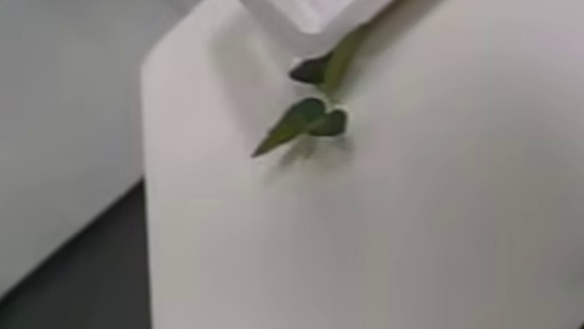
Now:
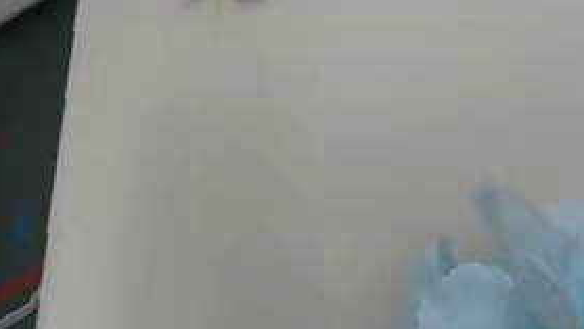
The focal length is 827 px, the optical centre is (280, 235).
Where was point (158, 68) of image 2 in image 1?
[249, 247]
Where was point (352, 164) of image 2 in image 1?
[502, 301]
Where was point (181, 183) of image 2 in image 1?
out of view
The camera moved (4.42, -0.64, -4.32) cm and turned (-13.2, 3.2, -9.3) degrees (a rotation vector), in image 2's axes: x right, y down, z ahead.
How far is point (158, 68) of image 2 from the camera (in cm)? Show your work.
Match in image 1: (249, 247)
Lens distortion: small
Corrected for the turn = (249, 247) rotated by (13.2, -3.2, 9.3) degrees = (215, 45)
Parallax in x = 215 - 158 = 57 px
Pixels from centre = 215 - 280 = -65 px
Depth = (focal length × move right - pixels from centre × move ahead) / parallax = (827 × 4.42 - (-65) × (-4.32)) / 57 = (3655.34 - 280.8) / 57 = 3374.54 / 57 = 59.2 cm
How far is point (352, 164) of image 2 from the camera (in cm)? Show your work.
Match in image 1: (502, 301)
Lens distortion: small
Corrected for the turn = (502, 301) rotated by (13.2, -3.2, 9.3) degrees = (456, 142)
Parallax in x = 456 - 352 = 104 px
Pixels from centre = 456 - 280 = 176 px
Depth = (focal length × move right - pixels from centre × move ahead) / parallax = (827 × 4.42 - 176 × (-4.32)) / 104 = (3655.34 - (-760.32)) / 104 = 4415.66 / 104 = 42.5 cm
